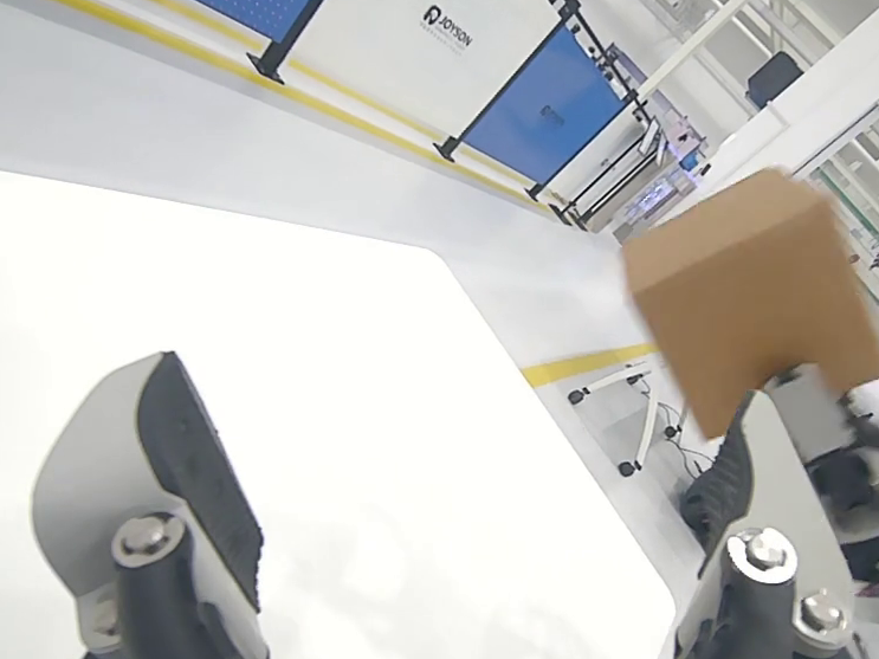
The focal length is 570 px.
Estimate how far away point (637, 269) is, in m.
0.241
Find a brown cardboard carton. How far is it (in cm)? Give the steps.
Position in the image: (743, 290)
Endpoints: (709, 198), (783, 369)
Apparent span = √((783 − 709)² + (369 − 198)²) = 186 px
Physical span ≈ 7.9 cm
Depth = focal length × physical span ÷ apparent span = 570 × 7.9 ÷ 186 = 24.2 cm
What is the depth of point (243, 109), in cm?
211.0
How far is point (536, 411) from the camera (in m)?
0.765
